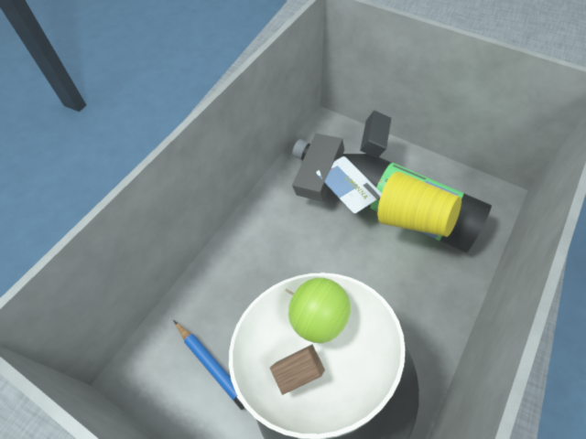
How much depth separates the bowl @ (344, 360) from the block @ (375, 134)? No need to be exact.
7 inches
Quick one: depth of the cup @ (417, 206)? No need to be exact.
20 inches
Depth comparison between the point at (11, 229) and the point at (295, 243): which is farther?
the point at (11, 229)
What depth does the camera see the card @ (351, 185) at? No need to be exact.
23 inches
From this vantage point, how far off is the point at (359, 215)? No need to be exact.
26 inches
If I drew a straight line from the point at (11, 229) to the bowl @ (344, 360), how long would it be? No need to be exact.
67 inches
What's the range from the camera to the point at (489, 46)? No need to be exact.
21 inches
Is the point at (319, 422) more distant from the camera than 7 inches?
yes
